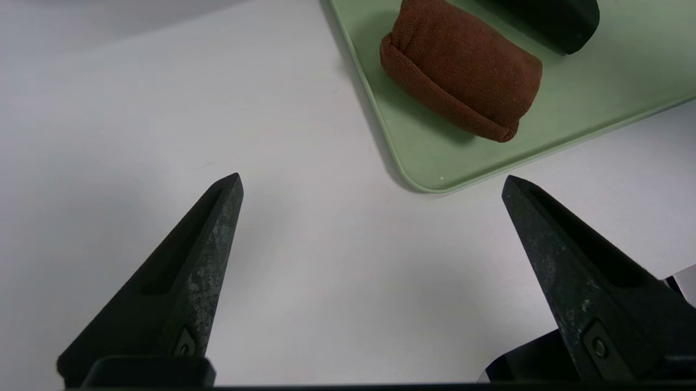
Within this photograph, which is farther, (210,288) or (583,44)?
(583,44)

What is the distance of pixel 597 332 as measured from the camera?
7.6 centimetres

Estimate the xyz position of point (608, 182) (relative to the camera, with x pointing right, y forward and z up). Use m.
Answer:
(0.233, 0.309, 0.014)

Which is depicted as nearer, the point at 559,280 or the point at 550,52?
the point at 559,280

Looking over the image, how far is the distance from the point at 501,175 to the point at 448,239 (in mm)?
74

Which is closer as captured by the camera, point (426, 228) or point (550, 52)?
point (426, 228)

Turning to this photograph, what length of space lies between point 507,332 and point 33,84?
17.38 inches

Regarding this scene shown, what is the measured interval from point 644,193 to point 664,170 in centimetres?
3.1

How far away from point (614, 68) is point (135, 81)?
0.430 m

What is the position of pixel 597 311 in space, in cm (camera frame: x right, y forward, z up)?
(5.5, 7.6, -2.5)

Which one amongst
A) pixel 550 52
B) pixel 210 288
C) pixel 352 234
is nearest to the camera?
pixel 210 288

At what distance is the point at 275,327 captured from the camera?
27.5cm

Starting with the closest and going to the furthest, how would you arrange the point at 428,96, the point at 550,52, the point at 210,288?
the point at 210,288 → the point at 428,96 → the point at 550,52

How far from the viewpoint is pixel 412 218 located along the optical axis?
0.294 m

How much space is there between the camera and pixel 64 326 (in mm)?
265

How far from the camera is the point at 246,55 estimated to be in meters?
0.303

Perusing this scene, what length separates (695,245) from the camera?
1.008ft

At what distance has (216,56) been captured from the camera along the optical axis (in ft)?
0.989

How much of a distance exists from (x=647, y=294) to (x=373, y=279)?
0.727 feet

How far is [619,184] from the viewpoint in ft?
1.017

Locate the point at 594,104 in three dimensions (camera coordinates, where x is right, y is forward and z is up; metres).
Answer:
(0.225, 0.317, 0.086)

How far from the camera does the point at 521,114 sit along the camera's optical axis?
255mm

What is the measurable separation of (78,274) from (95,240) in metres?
0.028
